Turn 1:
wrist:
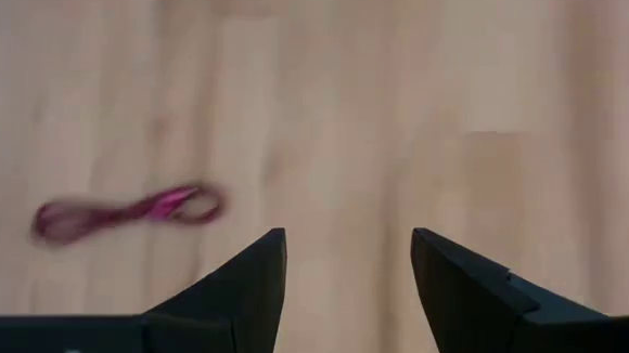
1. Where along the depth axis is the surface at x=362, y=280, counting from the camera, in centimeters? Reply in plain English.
The camera sees the surface at x=362, y=280 at a depth of 24.4 centimetres.
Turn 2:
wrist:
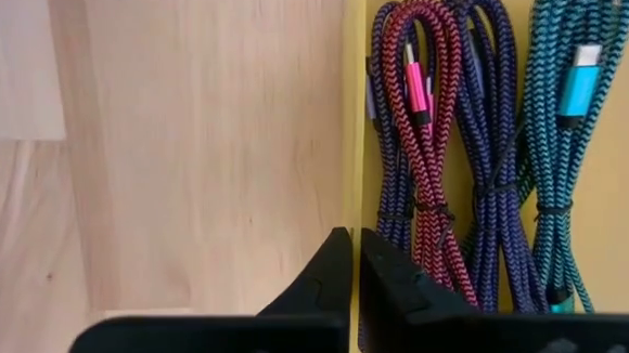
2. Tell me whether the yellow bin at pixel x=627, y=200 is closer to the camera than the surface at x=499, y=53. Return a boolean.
false
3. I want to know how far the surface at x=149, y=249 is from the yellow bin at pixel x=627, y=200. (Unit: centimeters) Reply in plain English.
In the real scene, the surface at x=149, y=249 and the yellow bin at pixel x=627, y=200 are separated by 23.3 centimetres, point to point.
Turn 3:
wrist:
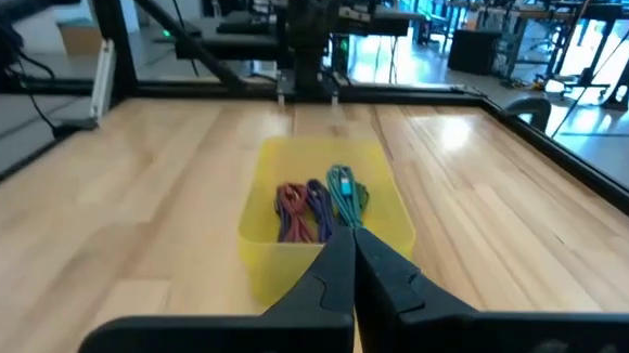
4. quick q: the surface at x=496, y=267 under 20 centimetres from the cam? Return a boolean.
false
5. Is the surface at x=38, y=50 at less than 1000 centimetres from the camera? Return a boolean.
true
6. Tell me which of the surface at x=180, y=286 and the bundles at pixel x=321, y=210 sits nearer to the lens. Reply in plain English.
Of the surface at x=180, y=286 and the bundles at pixel x=321, y=210, the lower depth value goes to the surface at x=180, y=286.
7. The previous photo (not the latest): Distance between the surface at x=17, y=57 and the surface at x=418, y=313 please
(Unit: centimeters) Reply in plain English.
The surface at x=418, y=313 lies at a distance from the surface at x=17, y=57 of about 18.2 centimetres.
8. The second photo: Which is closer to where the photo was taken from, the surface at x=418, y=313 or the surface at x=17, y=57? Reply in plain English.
Of the surface at x=418, y=313 and the surface at x=17, y=57, the lower depth value goes to the surface at x=418, y=313.
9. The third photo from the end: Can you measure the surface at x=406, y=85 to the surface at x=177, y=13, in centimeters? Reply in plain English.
The estimated distance from the surface at x=177, y=13 to the surface at x=406, y=85 is 18.5 centimetres.
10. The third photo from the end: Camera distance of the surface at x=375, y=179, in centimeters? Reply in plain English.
The z-distance from the camera to the surface at x=375, y=179 is 24.7 centimetres.
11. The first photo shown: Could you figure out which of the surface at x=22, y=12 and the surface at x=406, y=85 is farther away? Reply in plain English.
Measured from the camera, the farther of the surface at x=22, y=12 and the surface at x=406, y=85 is the surface at x=22, y=12.
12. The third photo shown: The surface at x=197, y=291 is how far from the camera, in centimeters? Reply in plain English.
The range from the camera to the surface at x=197, y=291 is 27.7 centimetres.
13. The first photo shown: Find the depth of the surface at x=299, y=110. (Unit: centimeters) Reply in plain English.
The depth of the surface at x=299, y=110 is 25.8 centimetres.
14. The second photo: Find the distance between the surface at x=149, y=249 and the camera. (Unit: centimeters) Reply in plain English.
Relative to the camera, the surface at x=149, y=249 sits at a depth of 16.4 centimetres.
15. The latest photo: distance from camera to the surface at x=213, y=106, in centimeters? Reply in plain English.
Measured from the camera, the surface at x=213, y=106 is 67.4 centimetres away.
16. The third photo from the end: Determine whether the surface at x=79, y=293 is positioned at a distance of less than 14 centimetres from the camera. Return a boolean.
false
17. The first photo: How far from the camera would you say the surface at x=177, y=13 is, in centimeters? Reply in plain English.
The range from the camera to the surface at x=177, y=13 is 27.6 centimetres.
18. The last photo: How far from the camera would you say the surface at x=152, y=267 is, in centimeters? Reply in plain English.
Relative to the camera, the surface at x=152, y=267 sits at a depth of 29.8 centimetres.
